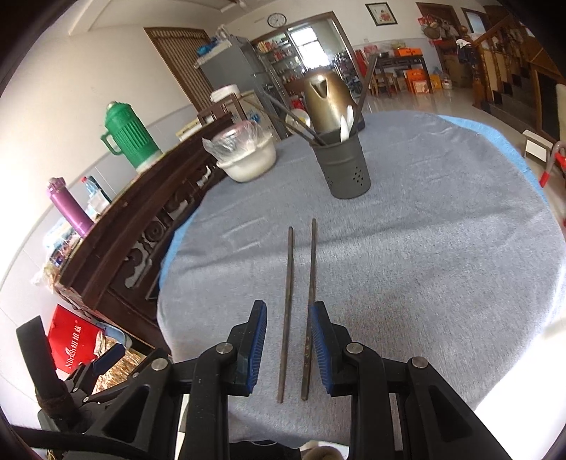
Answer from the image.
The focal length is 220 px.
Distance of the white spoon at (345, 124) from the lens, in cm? 26.0 centimetres
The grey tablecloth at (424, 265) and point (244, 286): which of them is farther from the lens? Point (244, 286)
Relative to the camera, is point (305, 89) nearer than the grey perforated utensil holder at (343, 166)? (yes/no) No
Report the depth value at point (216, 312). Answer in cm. 29.4 centimetres
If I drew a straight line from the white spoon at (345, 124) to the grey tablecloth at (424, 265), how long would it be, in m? 0.213 metres
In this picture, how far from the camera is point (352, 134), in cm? 27.0 centimetres
